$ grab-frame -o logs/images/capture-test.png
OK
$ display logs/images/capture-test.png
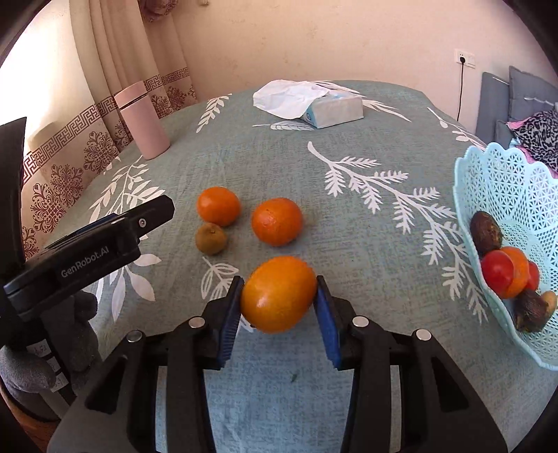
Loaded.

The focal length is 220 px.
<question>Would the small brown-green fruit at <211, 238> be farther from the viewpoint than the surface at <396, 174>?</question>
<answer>No</answer>
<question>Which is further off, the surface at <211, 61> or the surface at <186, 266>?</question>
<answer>The surface at <211, 61></answer>
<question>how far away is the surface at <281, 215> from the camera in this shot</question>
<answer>Around 15 centimeters</answer>
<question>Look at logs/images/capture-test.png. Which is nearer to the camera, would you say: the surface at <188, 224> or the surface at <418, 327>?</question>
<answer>The surface at <418, 327></answer>
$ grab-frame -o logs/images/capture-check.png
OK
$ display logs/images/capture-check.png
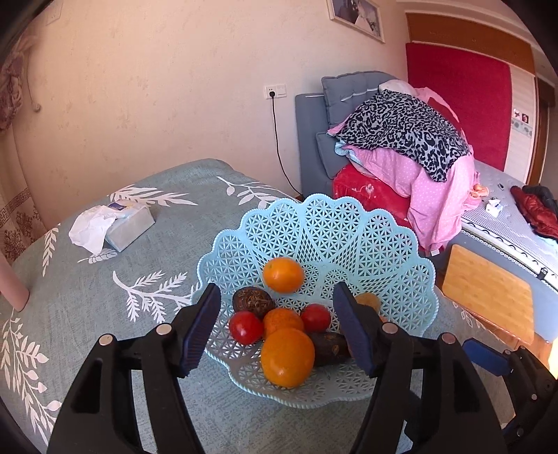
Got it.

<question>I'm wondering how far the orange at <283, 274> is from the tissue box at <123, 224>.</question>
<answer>Around 28 centimeters</answer>
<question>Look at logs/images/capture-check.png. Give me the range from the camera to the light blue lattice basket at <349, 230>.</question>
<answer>Around 24 centimeters</answer>
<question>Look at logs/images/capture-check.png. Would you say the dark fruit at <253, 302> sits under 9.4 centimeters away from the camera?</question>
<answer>No</answer>
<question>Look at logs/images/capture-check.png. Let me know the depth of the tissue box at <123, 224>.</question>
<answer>Around 29 centimeters</answer>
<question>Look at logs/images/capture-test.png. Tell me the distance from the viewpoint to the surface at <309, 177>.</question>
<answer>Around 22 centimeters</answer>
